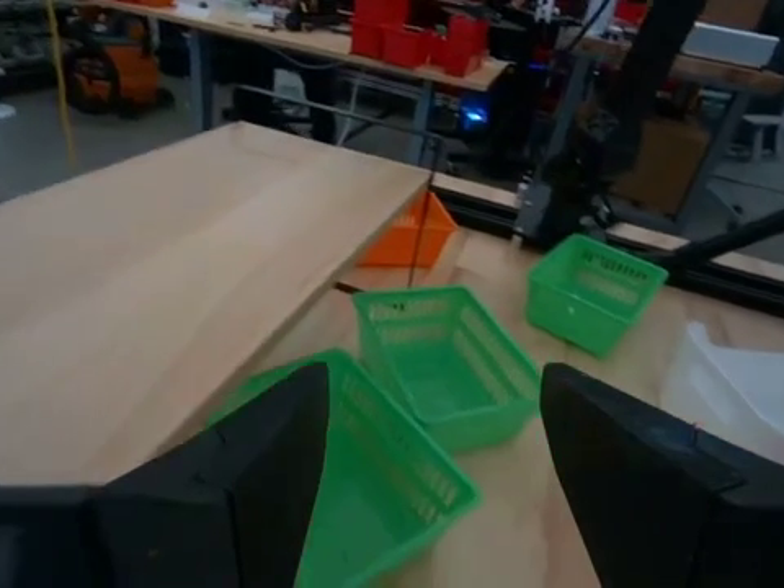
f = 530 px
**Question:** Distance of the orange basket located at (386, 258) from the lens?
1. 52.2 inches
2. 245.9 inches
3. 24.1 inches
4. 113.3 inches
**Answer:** 3. 24.1 inches

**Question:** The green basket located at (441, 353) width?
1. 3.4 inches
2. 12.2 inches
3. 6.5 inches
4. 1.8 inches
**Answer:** 3. 6.5 inches

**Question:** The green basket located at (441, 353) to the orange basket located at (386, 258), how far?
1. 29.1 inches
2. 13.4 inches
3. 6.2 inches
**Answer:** 3. 6.2 inches

